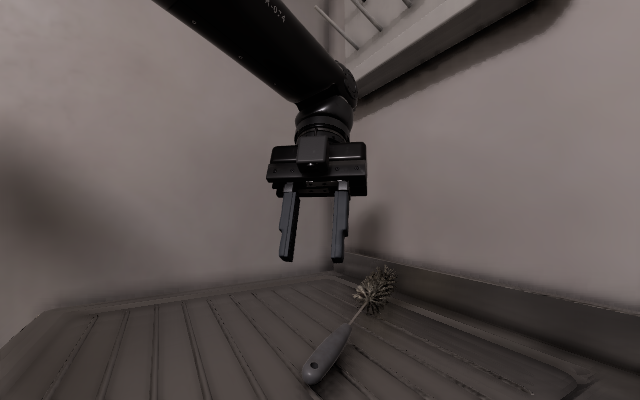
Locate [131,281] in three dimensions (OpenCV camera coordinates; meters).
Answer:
(-0.394, 0.171, 0.597)

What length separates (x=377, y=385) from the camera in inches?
11.34

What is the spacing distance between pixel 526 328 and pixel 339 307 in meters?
0.278

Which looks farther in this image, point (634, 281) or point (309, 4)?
point (309, 4)

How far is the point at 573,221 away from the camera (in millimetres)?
350

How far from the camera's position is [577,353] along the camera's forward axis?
332mm

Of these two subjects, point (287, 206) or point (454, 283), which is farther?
point (454, 283)

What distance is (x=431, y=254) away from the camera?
0.533 metres

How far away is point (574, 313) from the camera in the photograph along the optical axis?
33.6 centimetres

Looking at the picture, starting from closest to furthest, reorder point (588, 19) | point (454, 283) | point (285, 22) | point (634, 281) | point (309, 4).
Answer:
point (285, 22)
point (634, 281)
point (588, 19)
point (454, 283)
point (309, 4)

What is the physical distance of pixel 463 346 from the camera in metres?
0.367

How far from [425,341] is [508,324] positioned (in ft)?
0.416

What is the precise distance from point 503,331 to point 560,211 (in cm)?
17.8

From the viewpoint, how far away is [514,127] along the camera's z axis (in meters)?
0.409

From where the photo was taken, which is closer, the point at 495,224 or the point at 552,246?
the point at 552,246

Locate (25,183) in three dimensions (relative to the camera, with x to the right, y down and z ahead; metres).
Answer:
(-0.540, -0.030, 0.523)

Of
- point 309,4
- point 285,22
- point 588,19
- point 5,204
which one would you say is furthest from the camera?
point 309,4

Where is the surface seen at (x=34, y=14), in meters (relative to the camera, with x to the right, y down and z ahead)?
(-0.538, -0.350, 0.538)

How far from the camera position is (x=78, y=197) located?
0.560m

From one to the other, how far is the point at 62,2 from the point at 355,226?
772 mm

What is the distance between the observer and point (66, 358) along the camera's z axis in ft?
1.148

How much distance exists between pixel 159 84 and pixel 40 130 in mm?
232

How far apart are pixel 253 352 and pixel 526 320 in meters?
0.361
